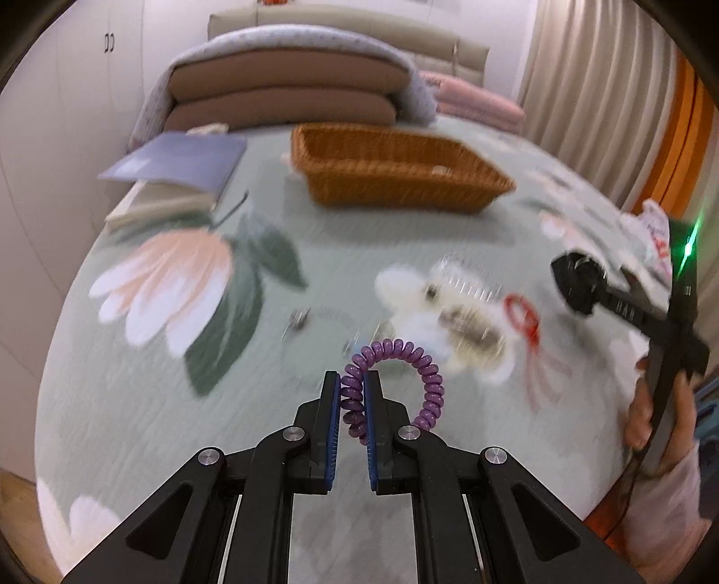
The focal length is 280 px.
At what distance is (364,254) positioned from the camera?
0.876ft

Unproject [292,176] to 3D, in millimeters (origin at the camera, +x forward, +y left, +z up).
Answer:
(370, 91, 193)

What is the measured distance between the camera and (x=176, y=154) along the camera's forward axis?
1.046 ft

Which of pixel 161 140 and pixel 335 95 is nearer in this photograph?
pixel 161 140

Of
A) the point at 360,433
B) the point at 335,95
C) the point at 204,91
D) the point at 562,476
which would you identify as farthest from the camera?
the point at 335,95

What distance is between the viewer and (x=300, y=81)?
0.515 meters

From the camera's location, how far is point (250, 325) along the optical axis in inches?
7.92

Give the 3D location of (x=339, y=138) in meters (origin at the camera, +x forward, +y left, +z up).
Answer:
(0.377, 0.022, 0.264)

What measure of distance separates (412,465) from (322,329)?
148mm

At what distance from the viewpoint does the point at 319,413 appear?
85 mm

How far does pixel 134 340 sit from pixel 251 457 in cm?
18.5

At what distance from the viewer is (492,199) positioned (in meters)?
0.322

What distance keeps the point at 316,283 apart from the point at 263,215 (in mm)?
125

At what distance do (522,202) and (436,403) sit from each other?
489 mm

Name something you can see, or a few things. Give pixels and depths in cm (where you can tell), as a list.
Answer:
- bed (135,404): 14.2 cm
- purple spiral hair tie (393,382)

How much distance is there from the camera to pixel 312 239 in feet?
0.899

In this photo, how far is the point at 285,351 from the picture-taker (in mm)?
190
